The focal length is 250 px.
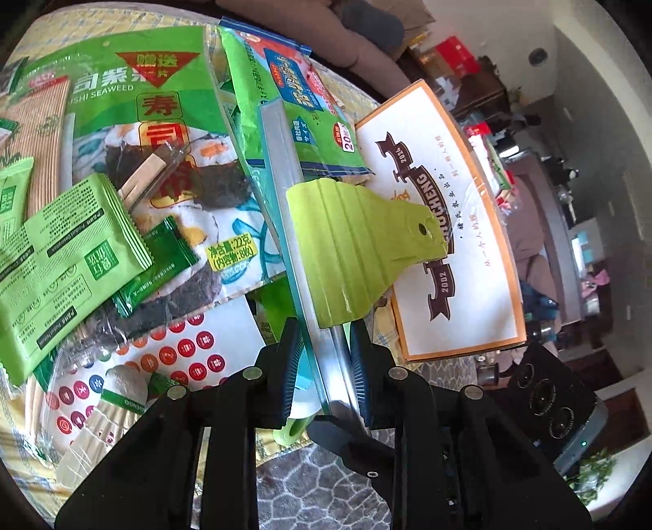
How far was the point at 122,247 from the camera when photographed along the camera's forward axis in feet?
0.326

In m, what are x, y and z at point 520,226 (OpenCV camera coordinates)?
(1.420, -0.264, 1.397)

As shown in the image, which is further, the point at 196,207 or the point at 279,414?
the point at 196,207

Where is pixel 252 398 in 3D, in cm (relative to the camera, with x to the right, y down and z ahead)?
(-2.3, 4.4, 7.1)

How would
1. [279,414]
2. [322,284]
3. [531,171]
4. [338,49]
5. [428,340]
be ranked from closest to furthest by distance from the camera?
[279,414] → [322,284] → [428,340] → [338,49] → [531,171]

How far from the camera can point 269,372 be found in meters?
0.082

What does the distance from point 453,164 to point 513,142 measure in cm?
366.8

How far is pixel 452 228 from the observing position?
0.245 metres

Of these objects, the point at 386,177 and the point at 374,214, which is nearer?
the point at 374,214

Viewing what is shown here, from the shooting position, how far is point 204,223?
0.467ft

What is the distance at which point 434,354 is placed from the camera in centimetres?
26.2

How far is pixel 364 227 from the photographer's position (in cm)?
12.1

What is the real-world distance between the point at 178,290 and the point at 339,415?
0.360 feet

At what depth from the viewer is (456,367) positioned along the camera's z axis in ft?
1.409

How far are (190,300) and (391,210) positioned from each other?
4.86 inches

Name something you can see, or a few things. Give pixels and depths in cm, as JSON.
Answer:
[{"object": "lime-green squeegee", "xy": [359, 245], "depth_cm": 11.9}]

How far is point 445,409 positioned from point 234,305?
131 millimetres

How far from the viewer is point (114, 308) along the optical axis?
0.099 metres
